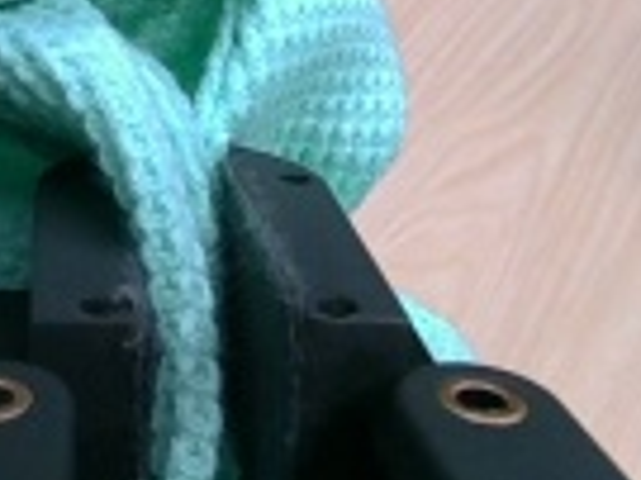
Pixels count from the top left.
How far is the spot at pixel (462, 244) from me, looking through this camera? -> 44.1 cm
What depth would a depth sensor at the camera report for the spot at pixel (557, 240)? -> 45.9 cm
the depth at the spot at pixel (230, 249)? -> 9.6 cm
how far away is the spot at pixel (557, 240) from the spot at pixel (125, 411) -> 39.3 cm
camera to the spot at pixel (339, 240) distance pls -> 9.2 cm
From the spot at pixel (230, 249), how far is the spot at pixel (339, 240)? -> 1.0 cm
